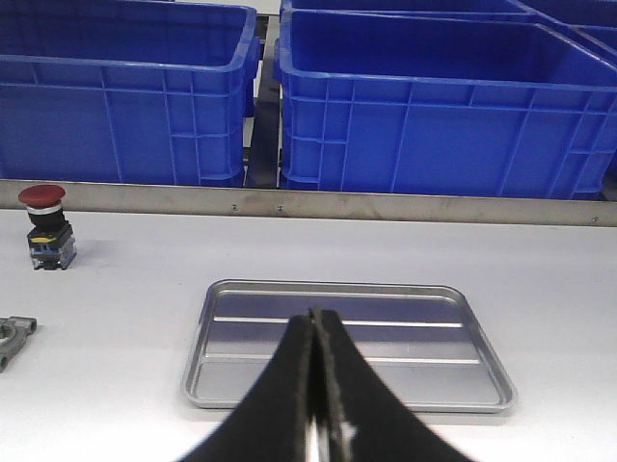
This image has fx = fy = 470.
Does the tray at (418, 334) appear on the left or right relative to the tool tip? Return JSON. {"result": "right"}
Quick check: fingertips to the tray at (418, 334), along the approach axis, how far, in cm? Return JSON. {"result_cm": 24.6}
